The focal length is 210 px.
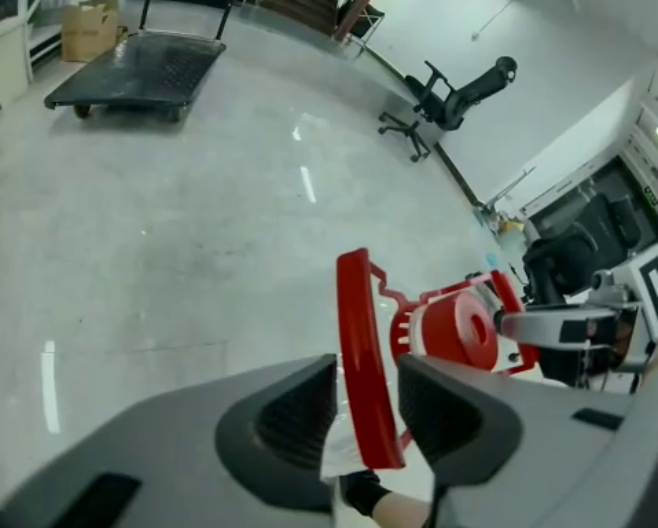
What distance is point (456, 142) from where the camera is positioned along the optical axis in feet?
6.599

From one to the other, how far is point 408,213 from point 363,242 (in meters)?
0.485

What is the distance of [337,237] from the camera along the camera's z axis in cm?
82.7

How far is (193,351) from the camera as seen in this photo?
0.470m

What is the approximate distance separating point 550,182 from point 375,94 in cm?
267.8

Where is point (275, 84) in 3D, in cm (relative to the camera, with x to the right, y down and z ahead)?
(-43.5, -125.9, 120.2)

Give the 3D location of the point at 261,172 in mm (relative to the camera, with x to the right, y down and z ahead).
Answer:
(-283, -367, 805)

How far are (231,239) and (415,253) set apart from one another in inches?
33.22

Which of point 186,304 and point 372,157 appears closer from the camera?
point 186,304

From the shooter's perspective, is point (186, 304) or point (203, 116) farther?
point (203, 116)

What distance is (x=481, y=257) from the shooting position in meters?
1.440

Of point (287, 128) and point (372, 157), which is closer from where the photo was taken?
point (287, 128)

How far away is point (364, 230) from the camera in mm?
919

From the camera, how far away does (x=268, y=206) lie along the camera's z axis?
0.749 metres

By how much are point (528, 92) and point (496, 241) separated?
1746 millimetres

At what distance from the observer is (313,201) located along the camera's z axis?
859 millimetres

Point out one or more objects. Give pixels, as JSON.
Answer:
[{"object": "flat cart", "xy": [139, 68]}]

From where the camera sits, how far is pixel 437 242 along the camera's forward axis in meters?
1.180
